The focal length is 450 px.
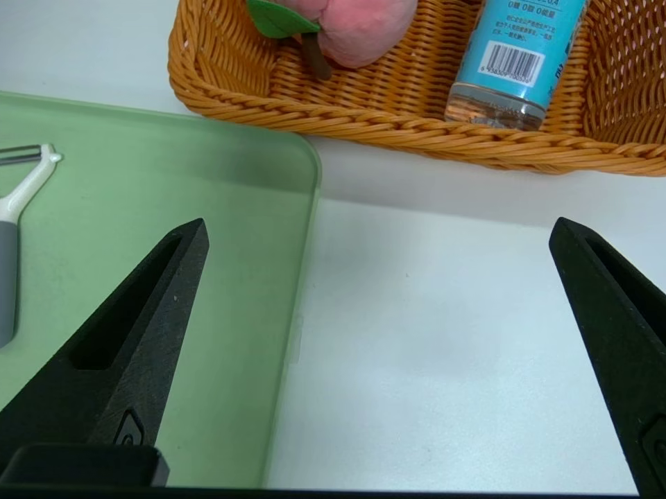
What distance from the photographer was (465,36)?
0.33 metres

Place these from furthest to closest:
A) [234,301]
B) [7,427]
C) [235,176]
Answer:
[235,176], [234,301], [7,427]

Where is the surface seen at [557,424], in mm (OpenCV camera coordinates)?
(140, 109, 276)

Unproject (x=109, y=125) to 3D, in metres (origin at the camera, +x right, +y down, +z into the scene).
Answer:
(-0.166, -0.093, 0.335)

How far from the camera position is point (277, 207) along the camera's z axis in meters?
0.32

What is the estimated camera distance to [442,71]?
32.4cm

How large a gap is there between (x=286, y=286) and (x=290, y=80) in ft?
0.49

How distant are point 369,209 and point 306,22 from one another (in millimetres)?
124

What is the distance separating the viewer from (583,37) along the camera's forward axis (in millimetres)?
325

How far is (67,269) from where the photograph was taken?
0.31 m

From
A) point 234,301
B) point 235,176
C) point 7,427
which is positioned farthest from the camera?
point 235,176

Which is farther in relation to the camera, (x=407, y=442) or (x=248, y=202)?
(x=248, y=202)

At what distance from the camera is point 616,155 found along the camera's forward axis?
226 millimetres

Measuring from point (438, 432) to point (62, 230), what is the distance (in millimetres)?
288

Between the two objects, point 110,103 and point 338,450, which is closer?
point 338,450

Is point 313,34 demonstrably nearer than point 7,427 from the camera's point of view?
No

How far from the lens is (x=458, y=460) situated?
10.76 inches

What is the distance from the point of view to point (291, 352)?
293 mm

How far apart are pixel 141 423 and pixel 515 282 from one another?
26.9cm

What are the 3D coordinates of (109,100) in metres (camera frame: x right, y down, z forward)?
(-0.170, -0.113, 0.342)

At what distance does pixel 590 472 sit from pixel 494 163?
203 millimetres

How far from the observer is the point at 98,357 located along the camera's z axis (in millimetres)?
80

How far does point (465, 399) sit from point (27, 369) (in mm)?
285
